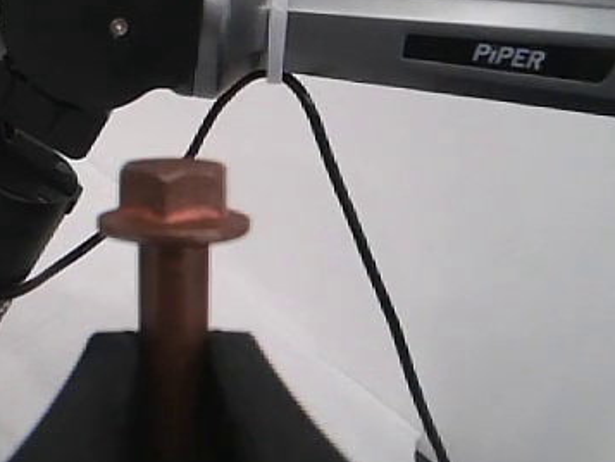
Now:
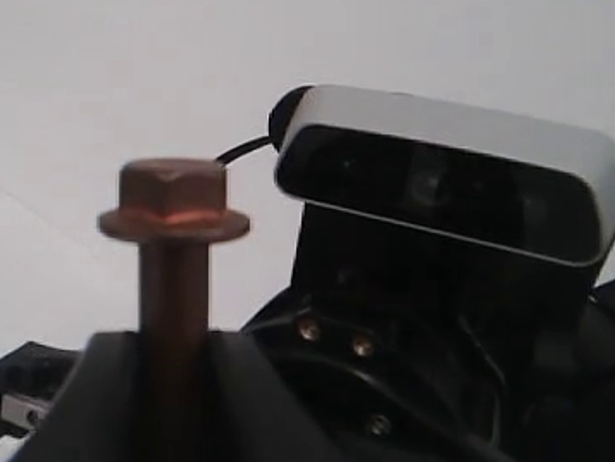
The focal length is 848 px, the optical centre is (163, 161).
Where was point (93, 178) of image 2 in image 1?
[164, 148]
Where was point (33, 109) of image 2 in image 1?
hidden
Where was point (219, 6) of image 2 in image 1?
out of view
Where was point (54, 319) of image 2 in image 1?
[116, 296]
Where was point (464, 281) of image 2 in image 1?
moved
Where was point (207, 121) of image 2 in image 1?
[282, 106]
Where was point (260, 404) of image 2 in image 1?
on the gripper
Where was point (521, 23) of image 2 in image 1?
out of view
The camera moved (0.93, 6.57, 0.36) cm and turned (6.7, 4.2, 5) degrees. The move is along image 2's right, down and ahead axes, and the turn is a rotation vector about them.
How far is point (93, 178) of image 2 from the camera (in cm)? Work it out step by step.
Same point in image 1: (164, 148)
Lens distortion: small
With the camera's turn undone = (164, 148) rotated by (-6.7, -4.2, -5) degrees = (105, 250)
Parallax in y = 250 - 178 = 72 px
Pixels from centre = 250 - 161 = 89 px
Depth = (focal length * move down - pixels from centre * move ahead) / parallax = (848 * 6.57 - 89 * 0.36) / 72 = (5571.36 - 32.04) / 72 = 5539.32 / 72 = 76.9 cm
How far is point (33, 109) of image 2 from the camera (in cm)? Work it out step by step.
Same point in image 1: hidden, so can't triangulate
Depth ≈ 76.7 cm
